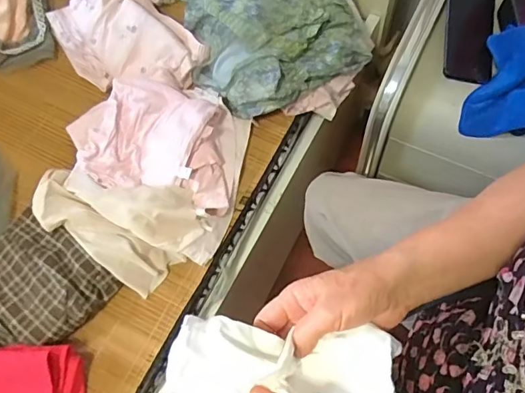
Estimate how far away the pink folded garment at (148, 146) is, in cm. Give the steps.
Endpoints: (66, 129), (224, 167)
True span ~ 24.2 cm
Apparent span = sqrt((224 - 66)**2 + (167 - 129)**2) = 163 px
Focal length ~ 480 px
Distance from the camera = focal length * true span / apparent span = 480 * 24.2 / 163 = 71.3 cm
